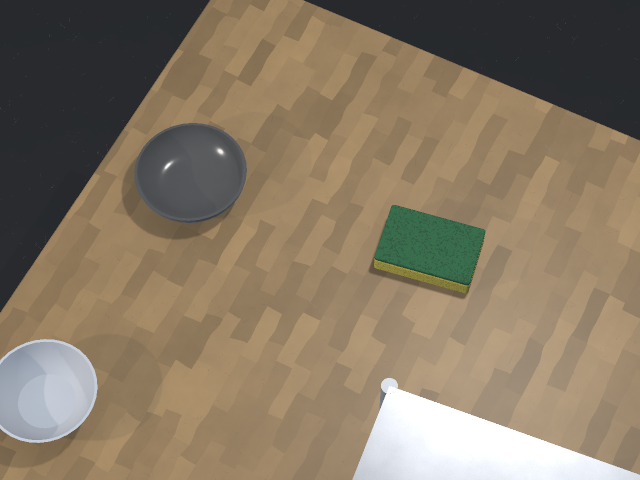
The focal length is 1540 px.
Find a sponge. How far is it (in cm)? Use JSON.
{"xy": [429, 248], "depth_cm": 173.3}
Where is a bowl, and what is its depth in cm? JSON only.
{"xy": [45, 390], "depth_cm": 168.5}
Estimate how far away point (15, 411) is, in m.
1.671
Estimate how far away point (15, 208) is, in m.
2.797
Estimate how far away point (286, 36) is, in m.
1.901
